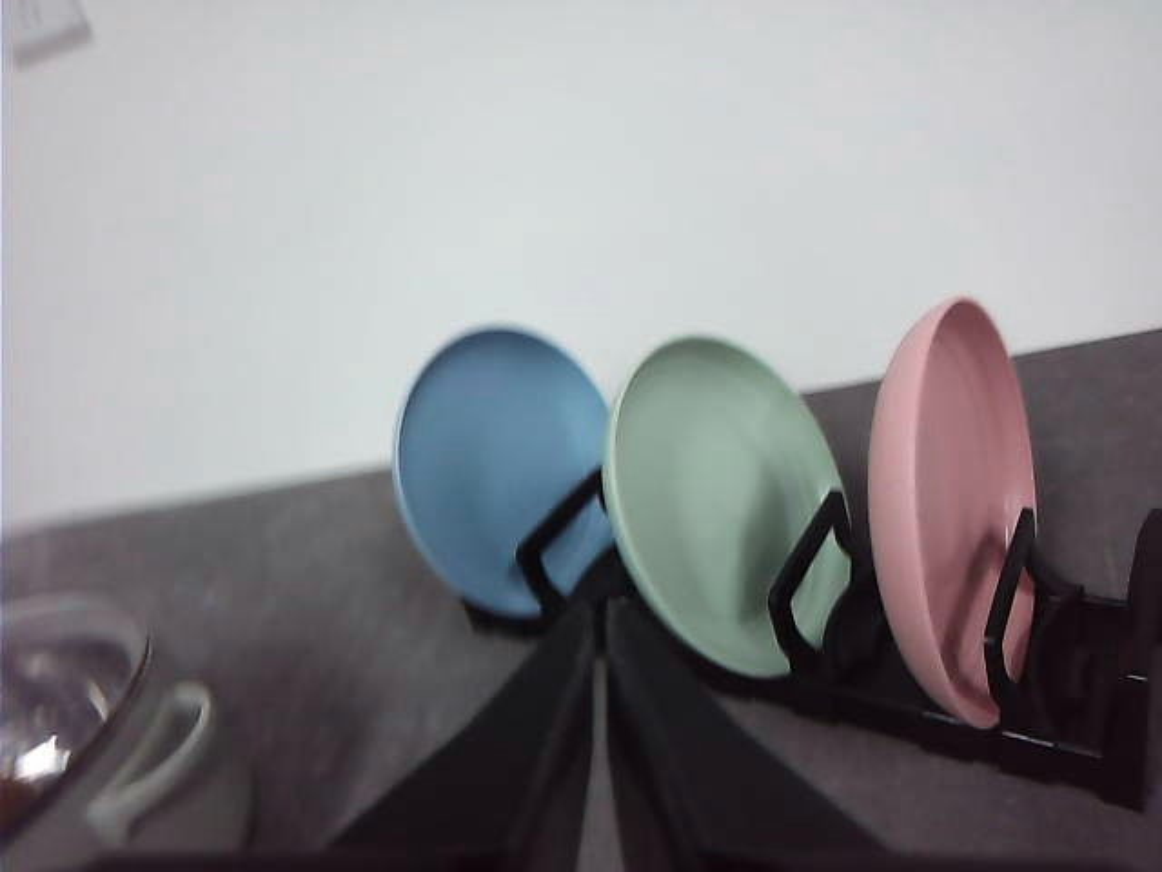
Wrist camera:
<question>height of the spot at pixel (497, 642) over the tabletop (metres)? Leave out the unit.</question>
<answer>0.00</answer>
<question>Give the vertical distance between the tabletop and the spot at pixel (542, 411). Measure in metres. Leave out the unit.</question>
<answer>0.12</answer>
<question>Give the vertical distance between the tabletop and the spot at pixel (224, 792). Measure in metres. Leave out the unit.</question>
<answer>0.06</answer>
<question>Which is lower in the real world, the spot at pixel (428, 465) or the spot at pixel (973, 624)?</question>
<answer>spot at pixel (973, 624)</answer>
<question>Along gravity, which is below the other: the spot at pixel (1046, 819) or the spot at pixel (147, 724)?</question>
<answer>spot at pixel (1046, 819)</answer>
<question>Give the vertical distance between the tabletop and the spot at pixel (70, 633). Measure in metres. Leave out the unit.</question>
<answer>0.13</answer>
